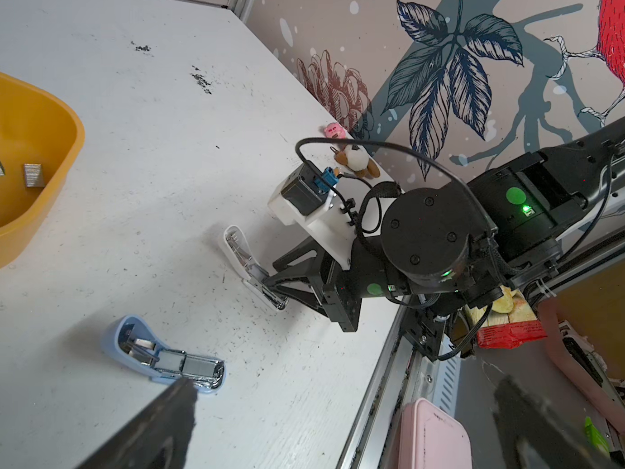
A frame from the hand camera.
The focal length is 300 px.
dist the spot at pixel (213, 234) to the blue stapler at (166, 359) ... 14.5 centimeters
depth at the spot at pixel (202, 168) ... 42.8 centimeters
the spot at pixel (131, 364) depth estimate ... 24.5 centimeters
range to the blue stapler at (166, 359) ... 27.4 centimeters
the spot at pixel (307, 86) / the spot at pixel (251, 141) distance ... 37.2 centimeters
